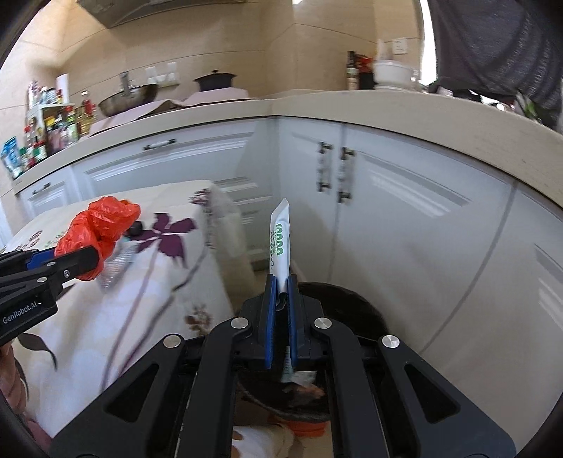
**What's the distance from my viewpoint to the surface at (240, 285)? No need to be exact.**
24 in.

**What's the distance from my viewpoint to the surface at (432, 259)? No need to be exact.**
10 in.

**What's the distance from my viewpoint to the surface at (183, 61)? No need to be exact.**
34 in.

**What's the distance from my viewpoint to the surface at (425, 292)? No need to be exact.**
11 in.

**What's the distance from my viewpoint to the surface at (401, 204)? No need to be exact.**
12 in.

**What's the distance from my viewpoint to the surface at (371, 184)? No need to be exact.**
15 in.

